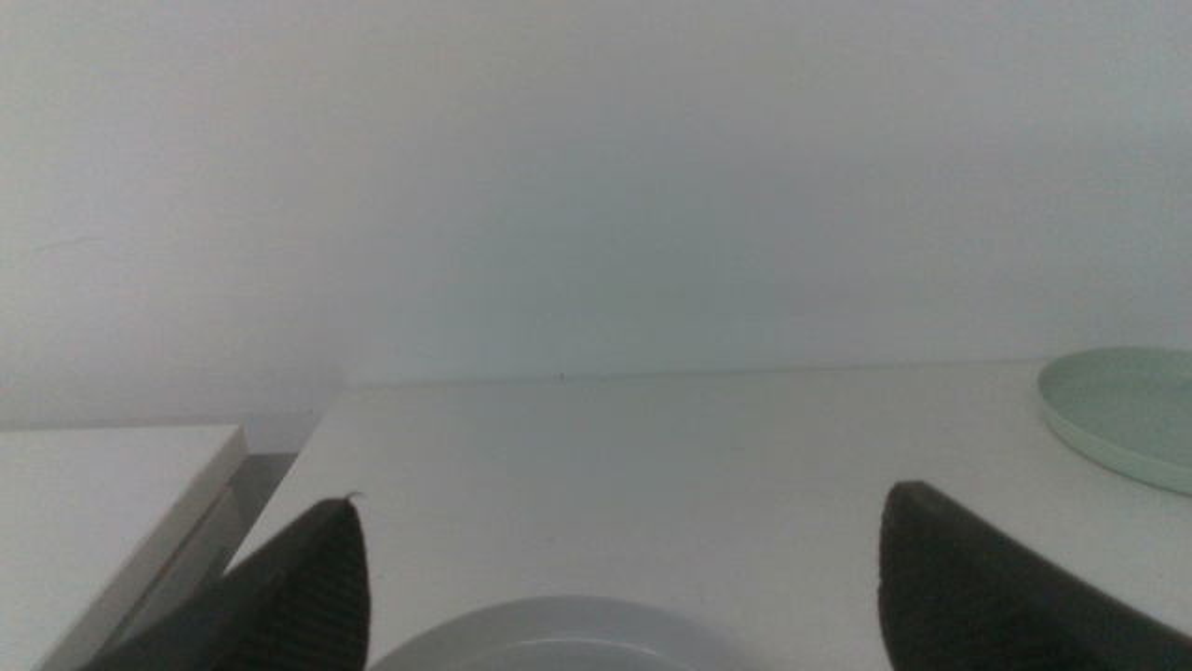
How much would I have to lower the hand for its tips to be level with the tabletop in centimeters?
19.8

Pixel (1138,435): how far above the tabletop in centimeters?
0.0

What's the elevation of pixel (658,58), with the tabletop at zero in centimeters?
23.0

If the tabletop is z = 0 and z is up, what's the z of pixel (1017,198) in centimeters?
12.5

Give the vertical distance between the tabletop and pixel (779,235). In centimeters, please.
10.5

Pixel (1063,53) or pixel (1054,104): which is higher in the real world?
pixel (1063,53)

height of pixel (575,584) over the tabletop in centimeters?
0.0

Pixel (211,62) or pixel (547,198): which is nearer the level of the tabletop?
pixel (547,198)

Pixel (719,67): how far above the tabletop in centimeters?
22.3

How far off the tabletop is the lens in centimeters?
26.9

